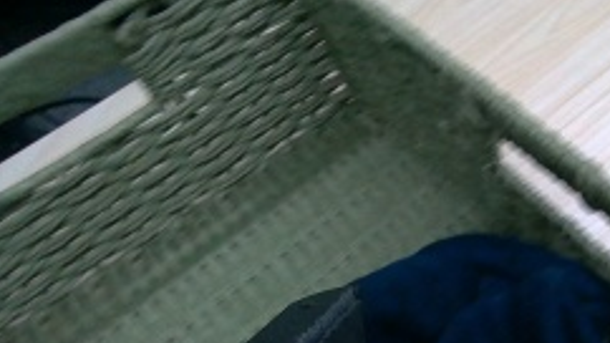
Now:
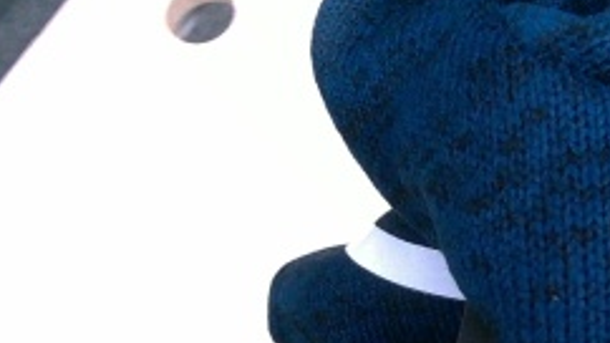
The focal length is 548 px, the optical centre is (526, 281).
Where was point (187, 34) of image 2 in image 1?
out of view
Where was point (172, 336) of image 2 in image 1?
[517, 73]
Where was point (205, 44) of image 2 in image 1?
out of view
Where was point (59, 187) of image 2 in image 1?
out of view
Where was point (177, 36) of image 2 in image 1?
out of view
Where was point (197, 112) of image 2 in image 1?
out of view
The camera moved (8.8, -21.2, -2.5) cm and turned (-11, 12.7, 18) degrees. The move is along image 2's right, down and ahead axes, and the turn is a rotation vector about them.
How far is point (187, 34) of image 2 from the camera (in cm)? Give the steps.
Match in image 1: out of view, so can't triangulate
Estimated depth ≈ 39.0 cm
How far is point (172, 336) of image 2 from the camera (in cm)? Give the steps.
Match in image 1: (517, 73)
Lens distortion: small
Corrected for the turn = (517, 73) rotated by (11, -12.7, -18) degrees = (295, -34)
Disparity in y = -34 − 336 = -370 px
Pixels from centre = -34 − 281 = -315 px
Depth = (focal length × move down − pixels from centre × move ahead) / disparity = (548 × (-21.2) − (-315) × (-2.5)) / (-370) = (-11617.6 − 787.5) / (-370) = -12405.1 / (-370) = 33.5 cm
